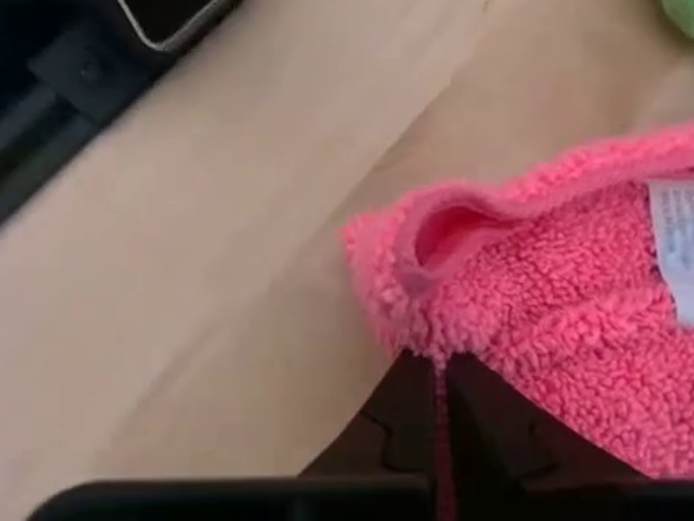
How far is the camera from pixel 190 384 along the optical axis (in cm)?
12.1

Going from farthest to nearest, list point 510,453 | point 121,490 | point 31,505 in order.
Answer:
point 31,505
point 510,453
point 121,490

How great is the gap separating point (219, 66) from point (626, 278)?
0.371 feet

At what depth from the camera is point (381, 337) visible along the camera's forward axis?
0.106 meters

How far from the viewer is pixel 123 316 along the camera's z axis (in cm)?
12.4

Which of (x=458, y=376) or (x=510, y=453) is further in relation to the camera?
(x=458, y=376)

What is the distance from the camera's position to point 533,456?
6.1cm

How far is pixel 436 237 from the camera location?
0.109m

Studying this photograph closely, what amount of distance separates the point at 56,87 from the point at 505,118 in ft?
0.370

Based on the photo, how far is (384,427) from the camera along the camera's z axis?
69 mm

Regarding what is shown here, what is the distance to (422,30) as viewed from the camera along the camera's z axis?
0.145 m

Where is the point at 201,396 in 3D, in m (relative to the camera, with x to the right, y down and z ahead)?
(-0.032, 0.030, 0.120)

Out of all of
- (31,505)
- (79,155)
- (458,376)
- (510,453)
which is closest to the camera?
(510,453)

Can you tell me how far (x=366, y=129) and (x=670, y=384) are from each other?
9.3 centimetres

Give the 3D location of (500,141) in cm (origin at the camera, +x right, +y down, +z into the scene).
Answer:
(4.1, -3.1, 13.7)

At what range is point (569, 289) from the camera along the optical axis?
11.3 centimetres

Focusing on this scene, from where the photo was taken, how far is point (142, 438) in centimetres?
11.8

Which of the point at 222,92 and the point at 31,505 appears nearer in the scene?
the point at 31,505

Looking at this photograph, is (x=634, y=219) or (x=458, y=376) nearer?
(x=458, y=376)

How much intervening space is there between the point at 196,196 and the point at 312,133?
1.28 inches

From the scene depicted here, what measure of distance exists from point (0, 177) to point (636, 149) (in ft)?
0.489

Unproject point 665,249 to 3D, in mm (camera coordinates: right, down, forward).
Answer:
(74, -3, 116)
